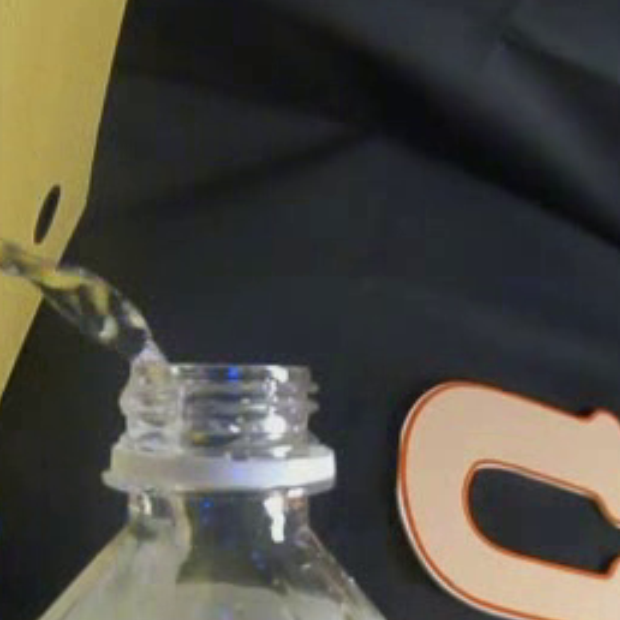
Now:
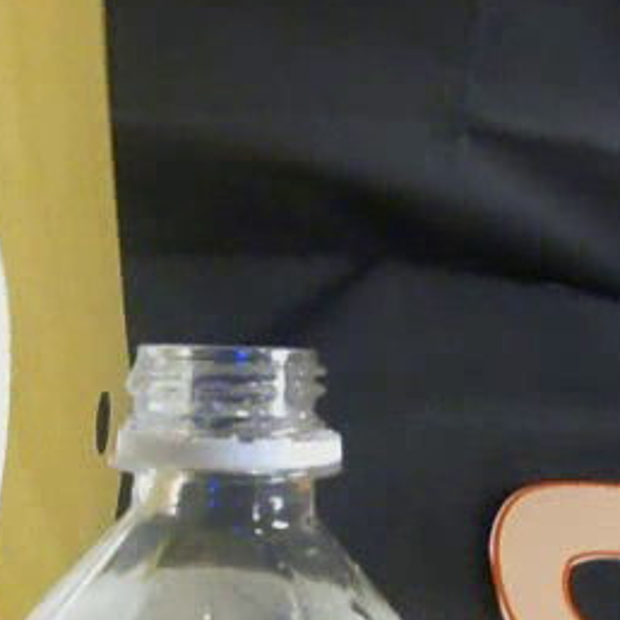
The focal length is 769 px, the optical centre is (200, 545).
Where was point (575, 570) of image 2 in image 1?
[479, 474]
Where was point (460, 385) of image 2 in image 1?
[418, 274]
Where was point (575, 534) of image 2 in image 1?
[490, 440]
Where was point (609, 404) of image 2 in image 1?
[559, 331]
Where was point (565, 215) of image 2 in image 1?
[577, 144]
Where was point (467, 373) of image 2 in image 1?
[429, 265]
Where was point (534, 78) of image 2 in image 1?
[595, 12]
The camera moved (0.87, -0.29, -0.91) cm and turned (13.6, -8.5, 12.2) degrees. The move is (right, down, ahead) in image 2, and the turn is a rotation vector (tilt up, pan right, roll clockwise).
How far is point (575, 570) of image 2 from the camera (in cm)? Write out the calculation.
Same point in image 1: (479, 474)
Lens distortion: too large to triangulate
Depth ~ 60.6 cm
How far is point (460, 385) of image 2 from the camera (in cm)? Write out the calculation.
Same point in image 1: (418, 274)
Lens distortion: too large to triangulate
Depth ~ 74.2 cm
